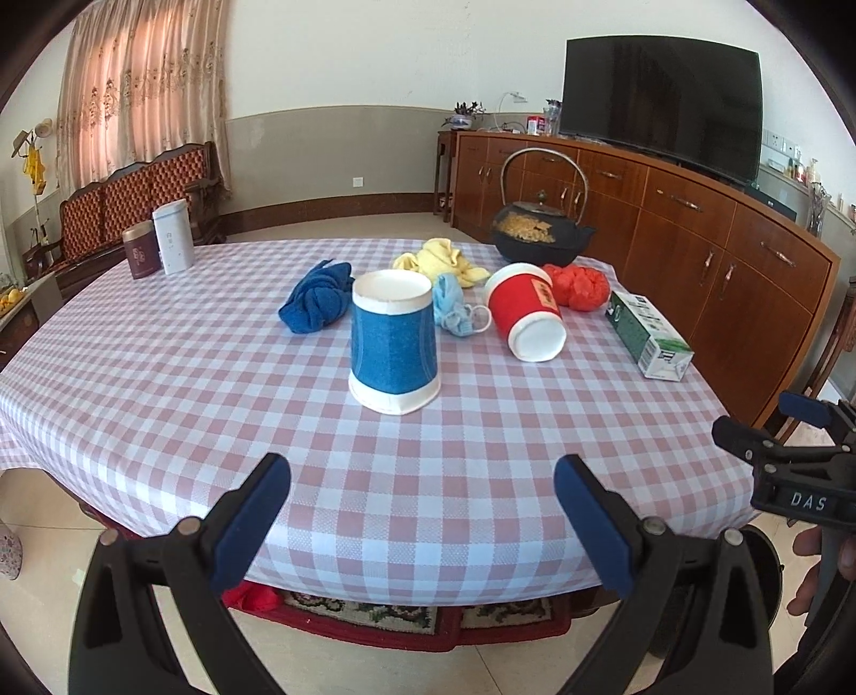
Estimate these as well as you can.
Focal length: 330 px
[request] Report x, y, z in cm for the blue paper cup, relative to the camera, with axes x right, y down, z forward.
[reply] [-1.5, -1.4, 20.2]
